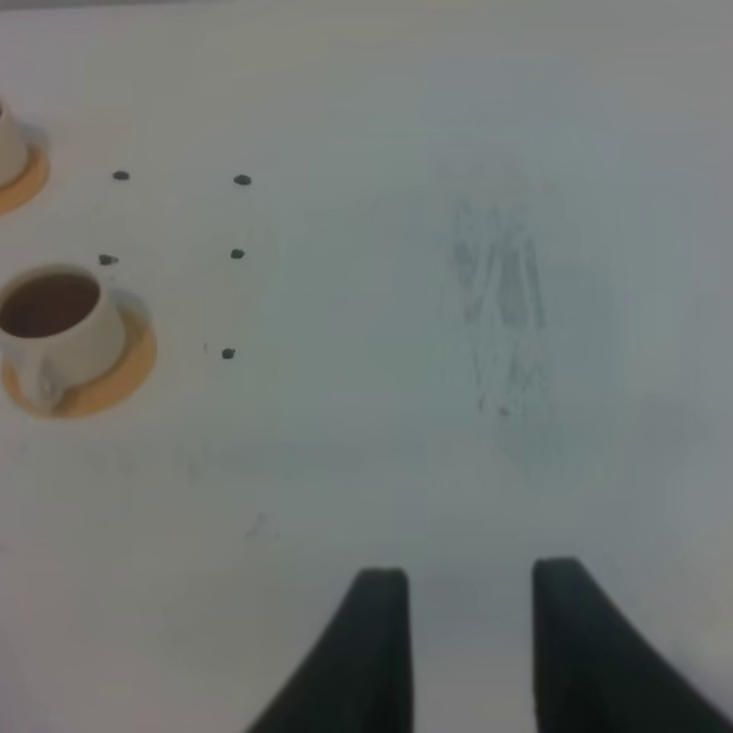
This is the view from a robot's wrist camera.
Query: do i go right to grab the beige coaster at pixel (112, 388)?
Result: No
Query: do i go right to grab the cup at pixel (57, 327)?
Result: No
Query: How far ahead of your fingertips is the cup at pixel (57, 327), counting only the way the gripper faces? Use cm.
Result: 32.0 centimeters in the pointing direction.
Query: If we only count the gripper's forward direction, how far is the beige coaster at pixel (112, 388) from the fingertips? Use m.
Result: 0.311 meters forward.
